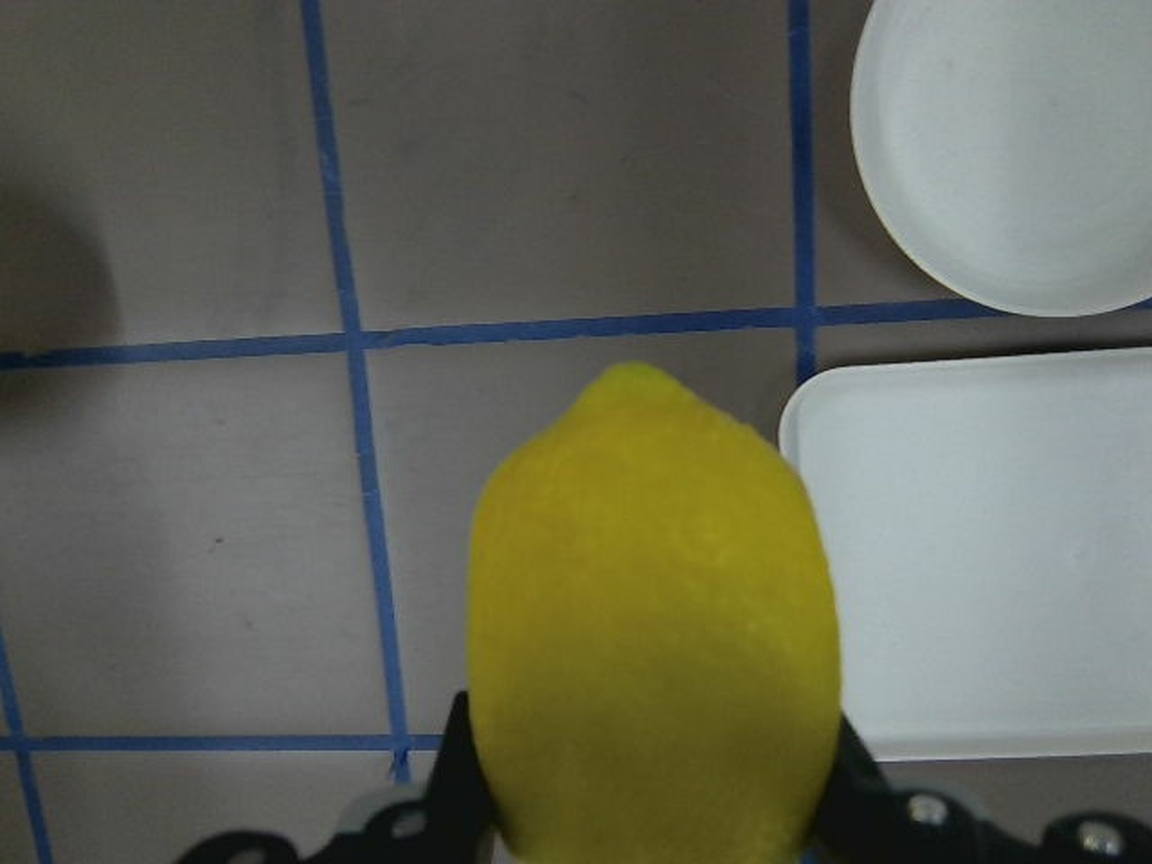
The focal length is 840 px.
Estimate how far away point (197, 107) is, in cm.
43.2
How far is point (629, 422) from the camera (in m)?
0.130
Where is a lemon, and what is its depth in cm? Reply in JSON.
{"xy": [654, 643], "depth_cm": 11.7}
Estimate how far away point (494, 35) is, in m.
0.412
